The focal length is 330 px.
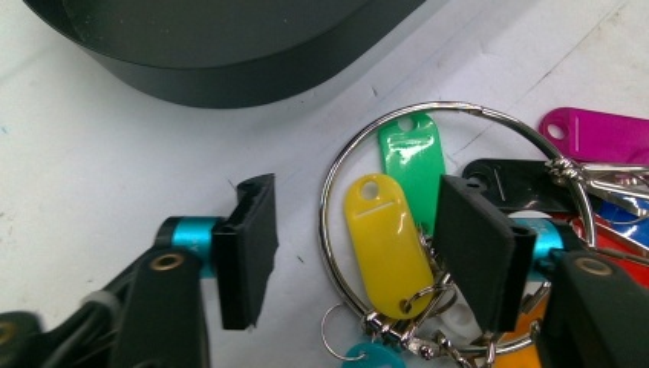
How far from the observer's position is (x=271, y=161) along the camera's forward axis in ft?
0.415

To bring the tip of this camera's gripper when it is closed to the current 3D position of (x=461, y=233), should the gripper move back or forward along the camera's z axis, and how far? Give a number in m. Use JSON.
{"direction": "back", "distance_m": 0.033}

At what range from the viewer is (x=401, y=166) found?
121 mm

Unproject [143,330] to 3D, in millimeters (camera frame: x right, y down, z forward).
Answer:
(-27, 22, 49)

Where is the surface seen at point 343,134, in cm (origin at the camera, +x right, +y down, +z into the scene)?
(0.7, -1.9, 12.8)

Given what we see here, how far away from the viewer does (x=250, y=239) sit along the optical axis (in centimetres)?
7.4

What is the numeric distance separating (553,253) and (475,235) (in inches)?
0.58

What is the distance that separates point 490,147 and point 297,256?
0.083m

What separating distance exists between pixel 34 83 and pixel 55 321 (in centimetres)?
9.4

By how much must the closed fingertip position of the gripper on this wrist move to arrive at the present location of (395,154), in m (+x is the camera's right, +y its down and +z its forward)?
(0.016, -0.018, 0.008)

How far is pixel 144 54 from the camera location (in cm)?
13.5

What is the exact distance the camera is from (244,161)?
12.7cm

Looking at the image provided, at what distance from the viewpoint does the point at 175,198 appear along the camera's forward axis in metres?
0.124

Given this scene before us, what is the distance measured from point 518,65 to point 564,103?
0.91 inches

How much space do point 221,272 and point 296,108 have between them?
78mm

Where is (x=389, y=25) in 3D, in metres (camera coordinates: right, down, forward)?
(0.025, -0.062, 0.130)

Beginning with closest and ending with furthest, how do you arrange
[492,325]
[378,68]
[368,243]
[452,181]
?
1. [492,325]
2. [452,181]
3. [368,243]
4. [378,68]

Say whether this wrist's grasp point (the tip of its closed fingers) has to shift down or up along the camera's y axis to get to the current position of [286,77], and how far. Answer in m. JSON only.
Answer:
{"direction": "up", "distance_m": 0.045}

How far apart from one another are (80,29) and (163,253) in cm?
12.6

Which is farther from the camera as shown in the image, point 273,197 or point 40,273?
point 40,273

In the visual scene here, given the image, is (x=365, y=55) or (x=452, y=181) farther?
(x=365, y=55)

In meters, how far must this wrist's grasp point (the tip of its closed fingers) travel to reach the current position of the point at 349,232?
0.010

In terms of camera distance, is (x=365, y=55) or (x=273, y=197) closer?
(x=273, y=197)

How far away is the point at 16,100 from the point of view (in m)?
0.134

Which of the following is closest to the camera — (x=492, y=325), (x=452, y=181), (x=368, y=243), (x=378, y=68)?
(x=492, y=325)

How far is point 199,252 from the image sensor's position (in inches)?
2.81

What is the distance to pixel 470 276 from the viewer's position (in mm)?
76
